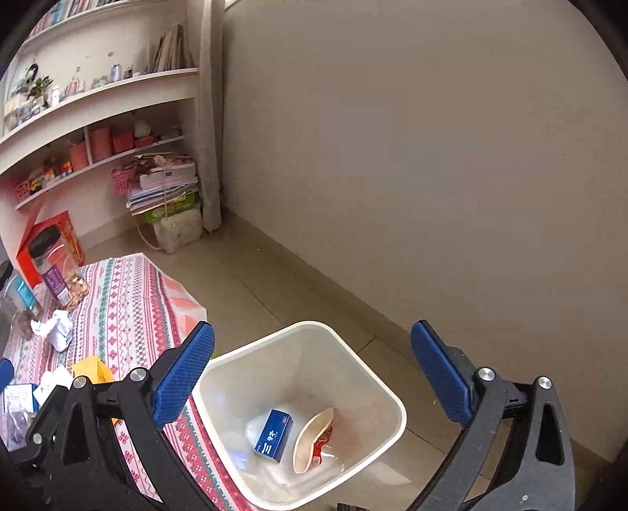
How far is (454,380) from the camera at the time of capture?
0.064 meters

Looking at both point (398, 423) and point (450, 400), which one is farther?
point (398, 423)

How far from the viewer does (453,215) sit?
1.300 ft

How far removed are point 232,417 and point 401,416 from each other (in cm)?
30.2

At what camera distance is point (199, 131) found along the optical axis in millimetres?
782

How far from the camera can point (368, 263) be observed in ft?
1.966

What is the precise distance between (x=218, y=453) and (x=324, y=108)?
680 millimetres

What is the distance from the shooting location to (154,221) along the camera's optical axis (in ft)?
2.770

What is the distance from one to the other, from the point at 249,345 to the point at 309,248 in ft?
1.514

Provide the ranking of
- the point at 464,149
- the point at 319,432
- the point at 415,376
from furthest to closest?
the point at 415,376
the point at 319,432
the point at 464,149

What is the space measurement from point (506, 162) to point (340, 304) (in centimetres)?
58.7

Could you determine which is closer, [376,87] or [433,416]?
[376,87]

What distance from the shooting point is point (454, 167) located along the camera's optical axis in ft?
1.185

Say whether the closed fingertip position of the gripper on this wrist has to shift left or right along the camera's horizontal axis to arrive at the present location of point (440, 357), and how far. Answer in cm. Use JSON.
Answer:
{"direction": "right", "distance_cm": 4.6}

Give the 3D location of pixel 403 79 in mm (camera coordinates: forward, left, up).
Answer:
(350, -172, 341)

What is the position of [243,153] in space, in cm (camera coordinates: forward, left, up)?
(84.2, 27.2, 39.5)

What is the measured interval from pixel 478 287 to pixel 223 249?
0.912 meters

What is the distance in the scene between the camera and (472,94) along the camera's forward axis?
0.274 m

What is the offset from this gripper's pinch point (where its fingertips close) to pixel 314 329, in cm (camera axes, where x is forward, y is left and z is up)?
(23.4, 0.0, -7.6)

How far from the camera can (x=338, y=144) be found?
529 millimetres

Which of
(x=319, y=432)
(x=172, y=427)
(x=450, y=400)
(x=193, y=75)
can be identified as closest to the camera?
(x=450, y=400)

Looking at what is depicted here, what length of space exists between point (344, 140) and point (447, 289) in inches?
15.93

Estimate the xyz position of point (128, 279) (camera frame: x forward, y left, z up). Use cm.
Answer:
(40.5, 39.9, -4.9)

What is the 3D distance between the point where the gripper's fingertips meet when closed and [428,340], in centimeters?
6.3

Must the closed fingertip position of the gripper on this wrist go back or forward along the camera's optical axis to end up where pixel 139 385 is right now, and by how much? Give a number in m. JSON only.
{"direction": "back", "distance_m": 0.074}

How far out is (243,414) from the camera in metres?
0.391

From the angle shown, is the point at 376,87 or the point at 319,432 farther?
the point at 376,87
